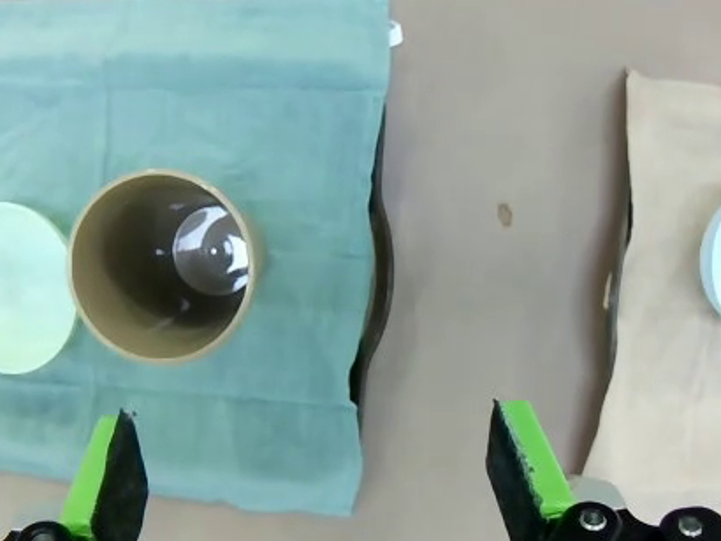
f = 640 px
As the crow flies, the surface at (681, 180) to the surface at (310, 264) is 28.1 centimeters.
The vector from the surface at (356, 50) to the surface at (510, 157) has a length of 13.3 centimeters.
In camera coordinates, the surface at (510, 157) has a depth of 44.1 centimeters.
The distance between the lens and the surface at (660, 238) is 44.0 centimeters.
